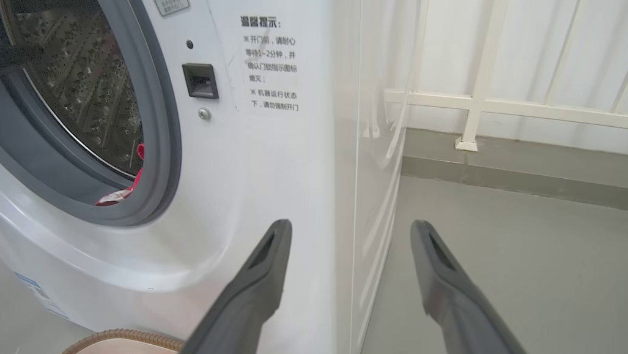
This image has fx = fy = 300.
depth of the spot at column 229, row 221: 25.5 centimetres.
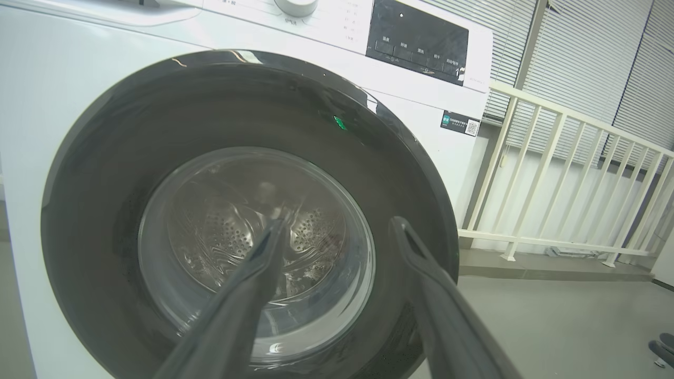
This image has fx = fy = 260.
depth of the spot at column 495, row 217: 159.6 centimetres.
